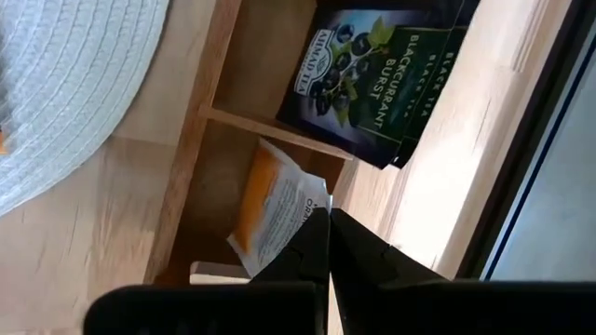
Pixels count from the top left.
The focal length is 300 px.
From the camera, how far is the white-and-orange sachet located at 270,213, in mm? 147
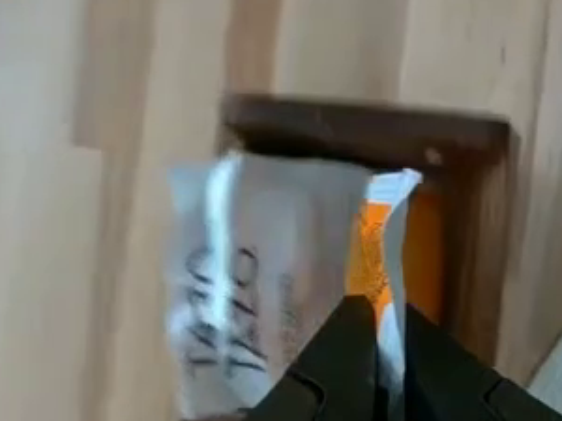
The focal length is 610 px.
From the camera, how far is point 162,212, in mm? 217
